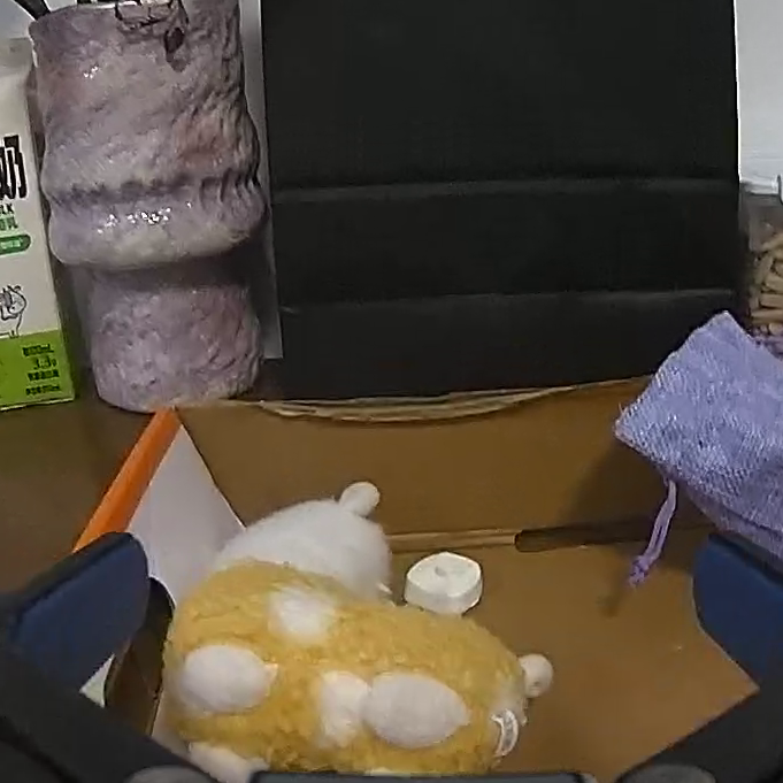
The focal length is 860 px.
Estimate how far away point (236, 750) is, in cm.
20.8
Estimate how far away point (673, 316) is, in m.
0.466
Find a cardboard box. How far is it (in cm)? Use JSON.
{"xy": [528, 483], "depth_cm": 34.0}
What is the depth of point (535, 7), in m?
0.425
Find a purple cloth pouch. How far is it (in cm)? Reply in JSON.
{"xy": [726, 421], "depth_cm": 27.7}
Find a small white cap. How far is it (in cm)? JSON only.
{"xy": [444, 582], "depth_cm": 31.0}
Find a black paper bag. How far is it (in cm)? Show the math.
Position in the image: (501, 10)
Endpoints: (267, 114), (735, 92)
Size in pixels = √((735 − 267)² + (114 − 92)²) = 469 px
Physical size ≈ 25.0 cm
Distance = focal length × physical size ÷ size in pixels = 860 × 25.0 ÷ 469 = 45.8 cm
